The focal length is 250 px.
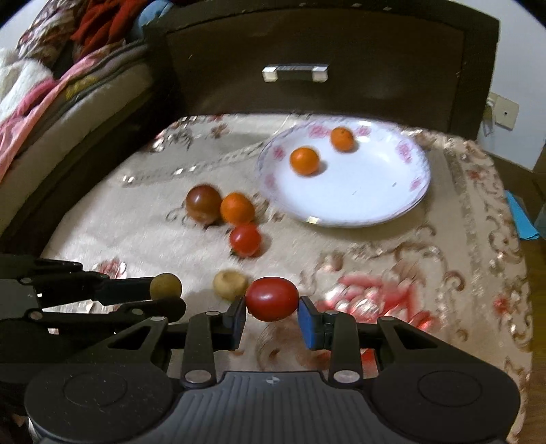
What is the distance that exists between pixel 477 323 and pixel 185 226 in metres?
0.299

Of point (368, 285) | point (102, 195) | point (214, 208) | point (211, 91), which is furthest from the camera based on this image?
point (211, 91)

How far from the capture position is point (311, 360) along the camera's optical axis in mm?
165

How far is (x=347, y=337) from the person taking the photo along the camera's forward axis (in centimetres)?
7.6

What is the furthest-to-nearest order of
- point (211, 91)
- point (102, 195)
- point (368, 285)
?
point (211, 91) → point (102, 195) → point (368, 285)

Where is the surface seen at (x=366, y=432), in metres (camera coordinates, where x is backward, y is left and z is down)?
(-0.037, -0.018, 0.038)

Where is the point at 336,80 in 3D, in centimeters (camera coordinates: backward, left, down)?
(-29.0, -8.5, -22.1)

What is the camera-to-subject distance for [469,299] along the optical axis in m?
0.160

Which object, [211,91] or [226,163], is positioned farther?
[211,91]

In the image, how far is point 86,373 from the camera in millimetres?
45

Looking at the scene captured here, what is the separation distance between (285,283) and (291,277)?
0.072m

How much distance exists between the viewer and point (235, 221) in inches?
9.39

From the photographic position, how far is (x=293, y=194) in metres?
0.256

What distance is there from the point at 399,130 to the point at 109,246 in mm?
411

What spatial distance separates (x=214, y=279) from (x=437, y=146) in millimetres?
325

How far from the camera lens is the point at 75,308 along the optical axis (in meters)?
0.214

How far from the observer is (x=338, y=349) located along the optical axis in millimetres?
69

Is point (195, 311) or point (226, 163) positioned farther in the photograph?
point (226, 163)

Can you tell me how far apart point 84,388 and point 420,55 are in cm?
39.1

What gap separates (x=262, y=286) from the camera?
0.138 meters

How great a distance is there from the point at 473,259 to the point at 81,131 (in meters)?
0.533

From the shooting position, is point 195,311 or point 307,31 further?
point 307,31

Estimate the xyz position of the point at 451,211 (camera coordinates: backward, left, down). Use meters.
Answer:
(-0.216, -0.185, -0.031)
